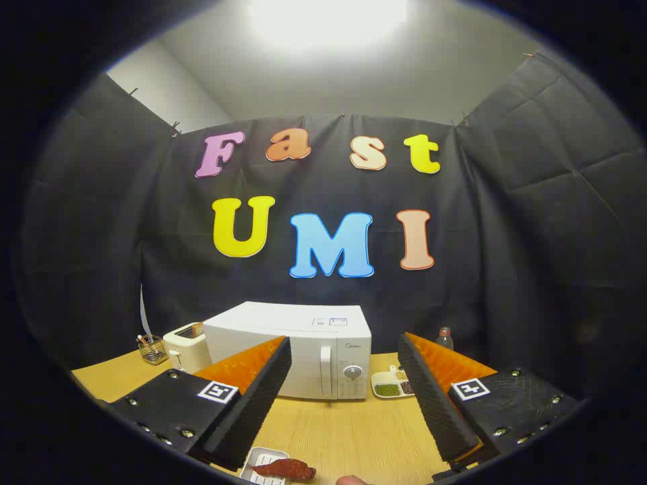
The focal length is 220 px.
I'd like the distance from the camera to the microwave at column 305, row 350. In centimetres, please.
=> 39.8cm
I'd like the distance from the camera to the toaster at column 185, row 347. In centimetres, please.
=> 43.1cm
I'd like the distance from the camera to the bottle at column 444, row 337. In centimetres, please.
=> 41.6cm
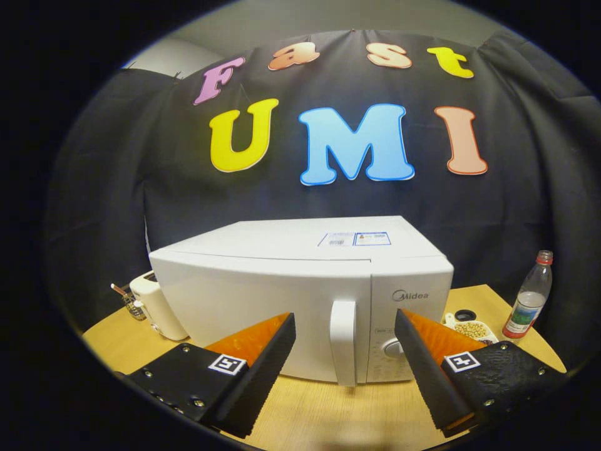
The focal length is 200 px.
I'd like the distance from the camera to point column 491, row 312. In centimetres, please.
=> 24.7cm
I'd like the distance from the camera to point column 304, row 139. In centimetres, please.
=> 61.1cm
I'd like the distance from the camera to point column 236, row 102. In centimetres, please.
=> 67.2cm
